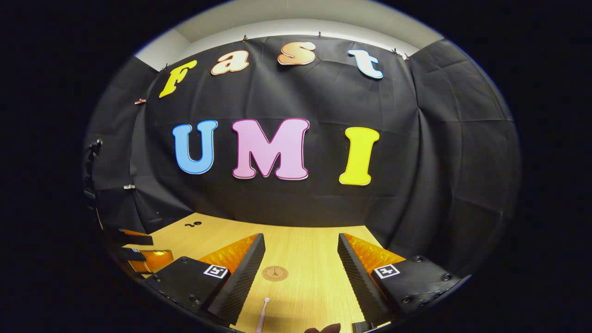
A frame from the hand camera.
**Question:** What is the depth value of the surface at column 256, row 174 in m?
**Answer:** 0.682

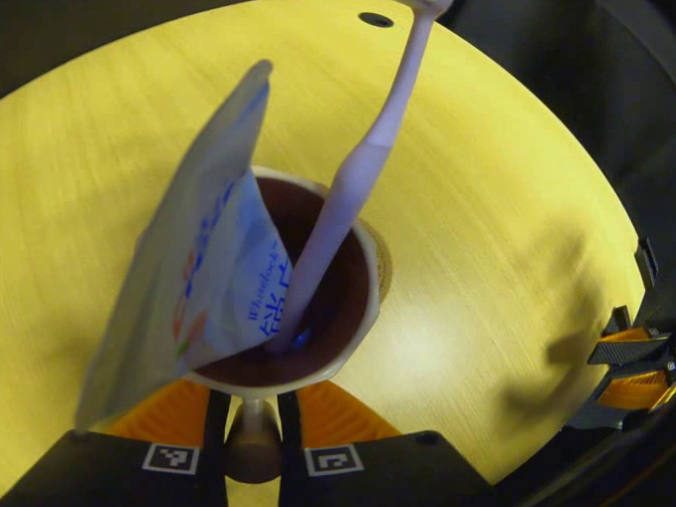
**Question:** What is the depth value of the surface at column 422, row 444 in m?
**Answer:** 0.076

